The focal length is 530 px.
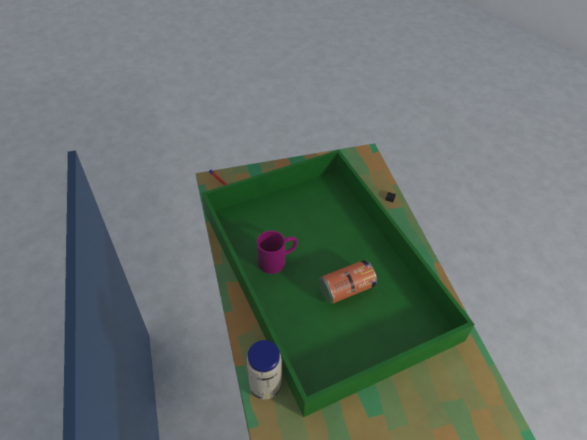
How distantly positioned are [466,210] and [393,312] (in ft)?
4.948

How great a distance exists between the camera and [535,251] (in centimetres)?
240.4

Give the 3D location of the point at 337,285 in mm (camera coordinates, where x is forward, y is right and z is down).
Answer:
(1179, 100, 147)

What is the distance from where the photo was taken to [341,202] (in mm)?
1426

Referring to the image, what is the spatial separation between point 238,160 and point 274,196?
1363 mm

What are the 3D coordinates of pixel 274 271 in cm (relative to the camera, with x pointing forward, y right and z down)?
(126.5, -4.7, 12.4)

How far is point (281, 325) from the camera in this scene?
1182 mm

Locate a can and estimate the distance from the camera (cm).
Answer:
(348, 281), 118.6 cm

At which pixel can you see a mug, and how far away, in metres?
(273, 244), 1.285 metres

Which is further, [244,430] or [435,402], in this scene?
[244,430]

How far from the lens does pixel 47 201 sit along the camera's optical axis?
2.550m

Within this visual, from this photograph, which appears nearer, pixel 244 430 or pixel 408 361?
pixel 408 361

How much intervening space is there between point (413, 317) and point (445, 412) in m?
0.219

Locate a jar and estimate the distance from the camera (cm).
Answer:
[264,369], 96.8 cm

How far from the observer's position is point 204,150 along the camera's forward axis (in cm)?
280.4

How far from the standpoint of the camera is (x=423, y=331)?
3.863 ft

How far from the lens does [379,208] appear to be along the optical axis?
1.324 metres

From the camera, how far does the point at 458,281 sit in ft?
7.519

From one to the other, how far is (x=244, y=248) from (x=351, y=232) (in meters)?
0.279
